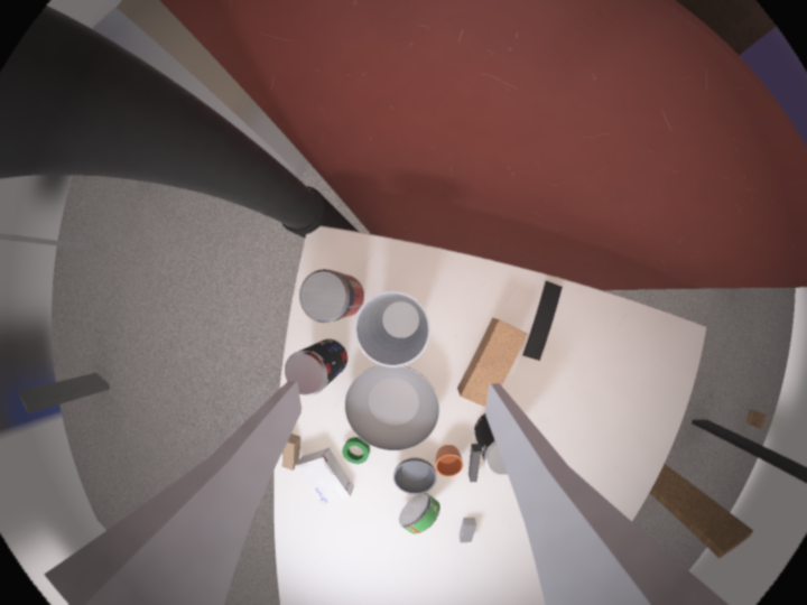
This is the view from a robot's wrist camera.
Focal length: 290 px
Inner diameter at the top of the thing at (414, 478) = 74 mm
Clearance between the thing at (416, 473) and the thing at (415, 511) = 11 mm
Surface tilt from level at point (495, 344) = 1 degree
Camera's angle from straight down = 4 degrees
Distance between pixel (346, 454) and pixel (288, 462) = 122 mm
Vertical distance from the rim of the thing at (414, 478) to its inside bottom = 27 mm
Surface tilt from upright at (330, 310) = 89 degrees
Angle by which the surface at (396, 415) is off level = 0 degrees
